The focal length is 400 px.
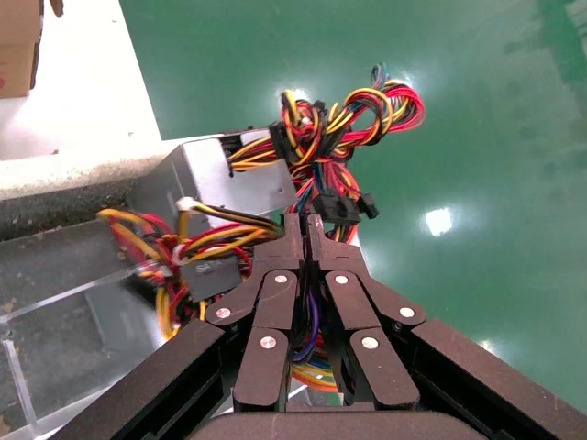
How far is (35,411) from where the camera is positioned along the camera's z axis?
1.045 ft

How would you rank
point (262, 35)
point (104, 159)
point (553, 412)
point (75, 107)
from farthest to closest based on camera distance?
1. point (262, 35)
2. point (75, 107)
3. point (104, 159)
4. point (553, 412)

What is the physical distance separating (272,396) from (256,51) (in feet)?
5.707

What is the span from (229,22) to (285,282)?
1.708m

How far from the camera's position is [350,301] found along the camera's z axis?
107 mm

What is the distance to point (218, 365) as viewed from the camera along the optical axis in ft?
0.314

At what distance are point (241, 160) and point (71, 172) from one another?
13.5 cm

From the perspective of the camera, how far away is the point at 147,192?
0.345 m

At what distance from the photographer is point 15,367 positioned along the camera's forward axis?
0.317m

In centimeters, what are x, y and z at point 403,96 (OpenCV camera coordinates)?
(8.5, -9.6, 31.7)

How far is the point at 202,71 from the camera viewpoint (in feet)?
4.866

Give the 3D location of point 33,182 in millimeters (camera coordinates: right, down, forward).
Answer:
(-195, -28, 291)

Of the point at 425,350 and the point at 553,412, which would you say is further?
the point at 425,350

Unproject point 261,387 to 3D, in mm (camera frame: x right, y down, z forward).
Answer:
(-6, 33, 79)

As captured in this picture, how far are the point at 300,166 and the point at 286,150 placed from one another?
0.024 metres

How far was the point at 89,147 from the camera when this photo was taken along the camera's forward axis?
1.720ft

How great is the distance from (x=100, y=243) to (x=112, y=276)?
3.4 centimetres

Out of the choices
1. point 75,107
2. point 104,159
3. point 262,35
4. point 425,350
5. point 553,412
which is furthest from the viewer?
point 262,35

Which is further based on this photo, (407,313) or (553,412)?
(407,313)

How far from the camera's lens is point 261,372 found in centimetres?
8.2

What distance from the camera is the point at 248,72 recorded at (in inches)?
63.22

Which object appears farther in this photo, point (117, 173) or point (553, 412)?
point (117, 173)

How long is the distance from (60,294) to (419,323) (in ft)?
1.145
